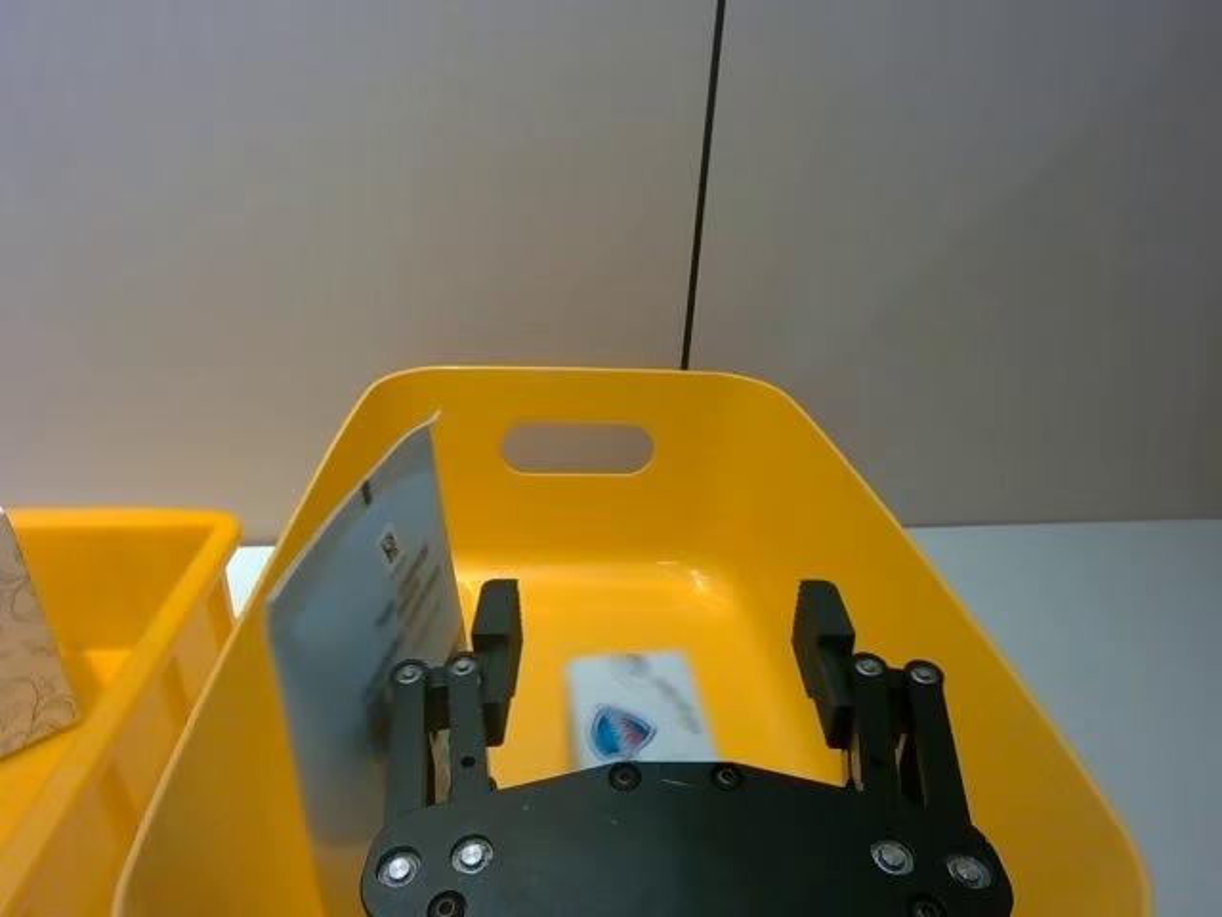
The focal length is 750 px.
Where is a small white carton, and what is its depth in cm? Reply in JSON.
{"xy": [631, 717], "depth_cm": 30.7}
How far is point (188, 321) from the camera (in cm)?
37.0
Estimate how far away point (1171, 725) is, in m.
0.35
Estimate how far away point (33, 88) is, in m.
0.32
